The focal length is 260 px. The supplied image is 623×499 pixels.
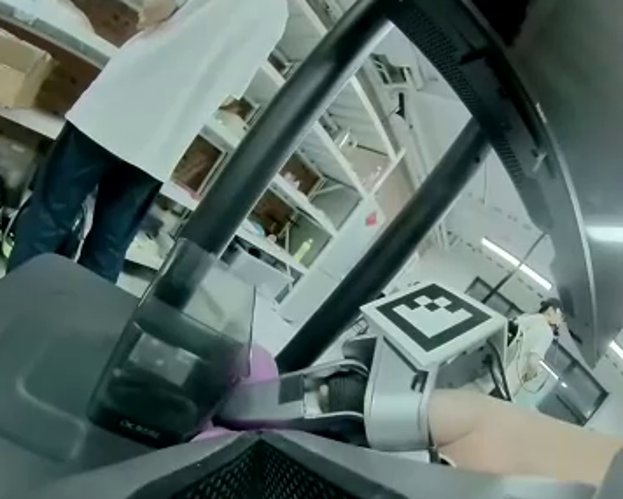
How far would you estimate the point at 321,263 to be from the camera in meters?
2.54

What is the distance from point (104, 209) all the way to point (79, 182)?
151 millimetres

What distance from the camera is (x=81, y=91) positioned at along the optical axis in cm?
119.4

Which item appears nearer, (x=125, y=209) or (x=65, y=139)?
(x=65, y=139)

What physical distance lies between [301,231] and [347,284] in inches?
90.65

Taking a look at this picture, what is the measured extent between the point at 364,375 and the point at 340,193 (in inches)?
101.59

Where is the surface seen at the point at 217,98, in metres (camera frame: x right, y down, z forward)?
(-0.237, -0.427, 0.677)

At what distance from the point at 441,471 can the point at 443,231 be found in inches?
211.85

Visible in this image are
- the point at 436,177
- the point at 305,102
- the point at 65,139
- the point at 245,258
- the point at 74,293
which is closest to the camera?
the point at 74,293

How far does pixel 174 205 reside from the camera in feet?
6.47

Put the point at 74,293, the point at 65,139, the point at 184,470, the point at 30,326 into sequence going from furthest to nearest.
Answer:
the point at 65,139, the point at 74,293, the point at 30,326, the point at 184,470

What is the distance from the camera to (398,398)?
4.40 inches

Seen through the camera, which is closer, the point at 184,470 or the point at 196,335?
the point at 184,470

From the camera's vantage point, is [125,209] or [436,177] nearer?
[436,177]

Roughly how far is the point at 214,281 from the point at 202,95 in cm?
66.2

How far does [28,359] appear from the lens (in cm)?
9.6

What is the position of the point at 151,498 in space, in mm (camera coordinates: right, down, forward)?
(-38, 62, 39)

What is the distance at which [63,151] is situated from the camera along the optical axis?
0.47 m

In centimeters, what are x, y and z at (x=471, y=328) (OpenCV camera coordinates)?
(9.0, 3.9, 13.6)

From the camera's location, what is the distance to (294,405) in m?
0.14

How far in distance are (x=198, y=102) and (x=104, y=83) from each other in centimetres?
24.0

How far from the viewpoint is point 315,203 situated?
8.943ft

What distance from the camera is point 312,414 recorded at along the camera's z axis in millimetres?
130
